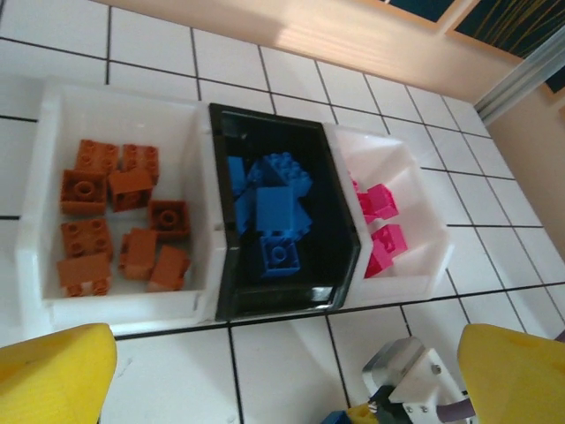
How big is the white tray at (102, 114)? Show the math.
True size ≈ 18.3 cm
Edge pixels: (116, 89), (123, 333)
Size in the image = √((123 − 116)² + (333 − 89)²) = 244 px
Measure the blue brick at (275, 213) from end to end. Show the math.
True size ≈ 4.0 cm
Edge pixels: (275, 187), (275, 230)
Size in the image = 230 − 187 = 43 px
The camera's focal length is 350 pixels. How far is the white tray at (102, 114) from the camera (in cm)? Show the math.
Distance from the camera = focal length × true size / size in the image = 350 × 18.3 / 244 = 26.2 cm
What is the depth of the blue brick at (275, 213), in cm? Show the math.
Distance from the camera = focal length × true size / size in the image = 350 × 4.0 / 43 = 32.6 cm
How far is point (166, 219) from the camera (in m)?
0.302
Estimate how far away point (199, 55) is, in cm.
45.1
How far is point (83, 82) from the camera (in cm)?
26.4
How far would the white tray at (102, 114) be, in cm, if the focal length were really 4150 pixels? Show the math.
Distance from the camera = focal length × true size / size in the image = 4150 × 18.3 / 244 = 311.2 cm
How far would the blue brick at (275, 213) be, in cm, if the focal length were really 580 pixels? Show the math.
Distance from the camera = focal length × true size / size in the image = 580 × 4.0 / 43 = 54.0 cm
